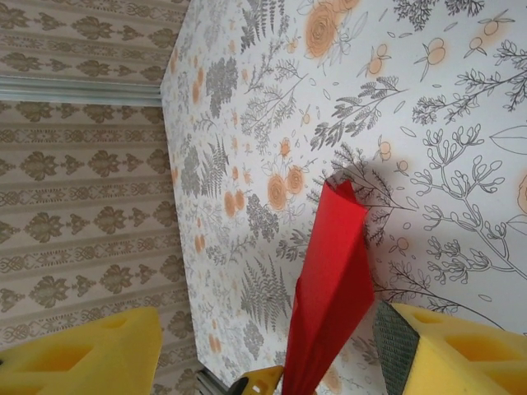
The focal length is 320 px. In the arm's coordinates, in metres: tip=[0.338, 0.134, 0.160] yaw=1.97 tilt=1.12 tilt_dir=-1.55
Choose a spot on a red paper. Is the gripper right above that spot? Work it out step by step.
Red paper: at (333, 296)
Going straight down, the gripper lands at: (525, 249)
Gap right in the picture: about -0.090 m
Gap up in the picture: about -0.047 m
Picture right, in the arm's axes = (cos(yaw), sin(yaw)) = (cos(1.97), sin(1.97)) = (-0.389, 0.921)
Picture up, in the arm's axes = (-sin(yaw), cos(yaw)) = (-0.921, -0.389)
Move = gap right * picture right + gap up * picture up = -0.090 * (-0.389, 0.921) + (-0.047) * (-0.921, -0.389) = (0.078, -0.065) m
Target = tip + move = (0.338, 0.134) + (0.078, -0.065) = (0.416, 0.069) m
Distance to move = sqrt(0.078^2 + (-0.065)^2) = 0.102 m
Lined up (within 0.02 m)? 0.102 >= 0.02, so no
